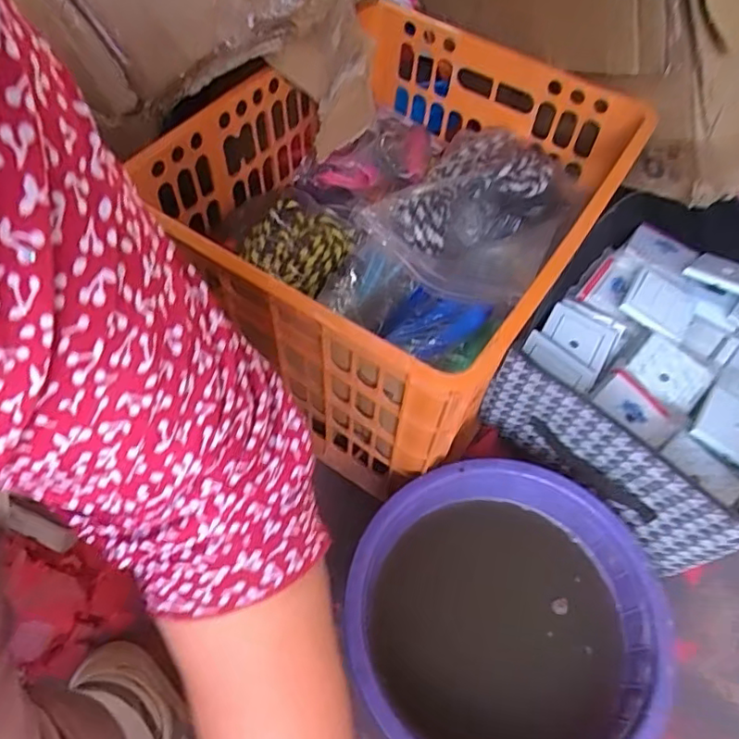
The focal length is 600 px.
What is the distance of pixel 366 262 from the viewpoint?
0.659 metres

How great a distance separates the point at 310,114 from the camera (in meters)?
0.761

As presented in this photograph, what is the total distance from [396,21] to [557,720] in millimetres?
825

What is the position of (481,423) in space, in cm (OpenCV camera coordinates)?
(14.0, 6.8, 74.8)

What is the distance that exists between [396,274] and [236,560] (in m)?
0.441

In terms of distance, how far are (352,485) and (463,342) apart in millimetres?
218

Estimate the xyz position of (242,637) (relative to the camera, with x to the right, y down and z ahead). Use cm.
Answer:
(-5.6, 11.8, 26.3)

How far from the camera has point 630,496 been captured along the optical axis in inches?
24.57

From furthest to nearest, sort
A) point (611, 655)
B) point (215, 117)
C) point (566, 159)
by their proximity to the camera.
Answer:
point (566, 159) > point (215, 117) > point (611, 655)

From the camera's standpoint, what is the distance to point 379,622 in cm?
56.8

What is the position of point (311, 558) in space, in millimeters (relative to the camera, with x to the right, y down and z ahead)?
(-28, 90, 285)

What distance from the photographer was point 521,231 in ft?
2.214

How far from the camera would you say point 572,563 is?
0.617 meters

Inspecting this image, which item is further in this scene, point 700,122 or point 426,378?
point 700,122

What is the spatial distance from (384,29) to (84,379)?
0.812 m

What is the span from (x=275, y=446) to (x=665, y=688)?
467 mm

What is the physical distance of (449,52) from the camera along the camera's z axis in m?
0.767

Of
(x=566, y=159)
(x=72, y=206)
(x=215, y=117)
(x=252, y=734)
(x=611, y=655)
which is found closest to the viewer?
(x=72, y=206)

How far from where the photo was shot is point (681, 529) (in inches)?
23.25

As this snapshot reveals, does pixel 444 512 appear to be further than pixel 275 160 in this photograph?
No

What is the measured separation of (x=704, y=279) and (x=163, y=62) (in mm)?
719

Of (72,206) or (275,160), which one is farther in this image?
(275,160)

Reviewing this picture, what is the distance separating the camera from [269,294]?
1.634ft
